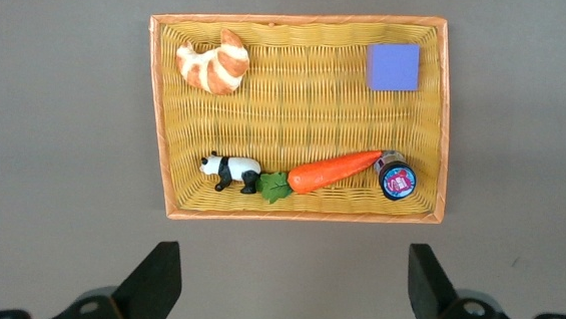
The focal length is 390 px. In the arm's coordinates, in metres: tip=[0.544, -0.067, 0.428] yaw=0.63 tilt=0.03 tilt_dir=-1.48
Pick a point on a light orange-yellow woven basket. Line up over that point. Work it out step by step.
Light orange-yellow woven basket: at (303, 105)
Going straight down, the gripper lands at: (316, 128)
Error right in the picture ≈ -0.019 m
Error up in the picture ≈ 0.035 m
Picture right, in the arm's axes = (cos(yaw), sin(yaw)) = (cos(0.63), sin(0.63)) = (0.808, 0.589)
Picture up, in the arm's axes = (-sin(yaw), cos(yaw)) = (-0.589, 0.808)
Move = error right × picture right + error up × picture up = -0.019 × (0.808, 0.589) + 0.035 × (-0.589, 0.808) = (-0.036, 0.017) m
Goal = tip + move = (0.544, -0.067) + (-0.036, 0.017) = (0.508, -0.050) m
Distance to move = √((-0.036)² + 0.017²) = 0.040 m
Already lined up (within 0.02 m)? 0.040 ≥ 0.02, so no
